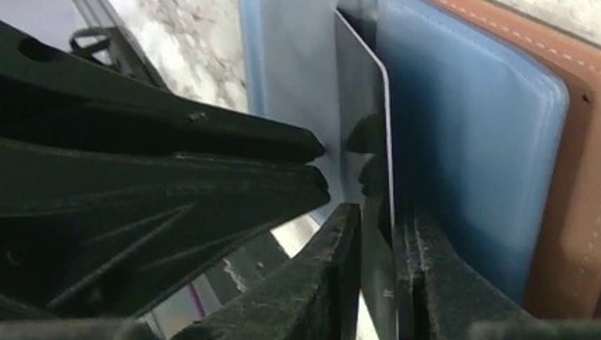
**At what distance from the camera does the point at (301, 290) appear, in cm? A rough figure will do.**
9 cm

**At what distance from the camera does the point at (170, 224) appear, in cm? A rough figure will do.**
18 cm

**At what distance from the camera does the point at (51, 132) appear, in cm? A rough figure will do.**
17 cm

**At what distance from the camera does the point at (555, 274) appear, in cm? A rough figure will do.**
11 cm

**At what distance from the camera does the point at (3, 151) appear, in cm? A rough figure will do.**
15 cm

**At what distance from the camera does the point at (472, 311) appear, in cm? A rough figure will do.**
8 cm

